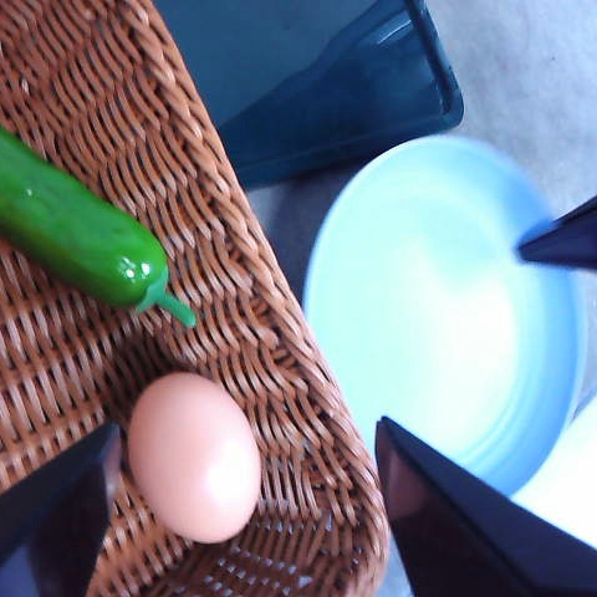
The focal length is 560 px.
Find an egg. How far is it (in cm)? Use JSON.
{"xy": [192, 447], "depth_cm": 19.0}
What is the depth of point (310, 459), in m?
0.22
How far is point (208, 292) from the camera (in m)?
0.22
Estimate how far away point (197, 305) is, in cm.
22.0
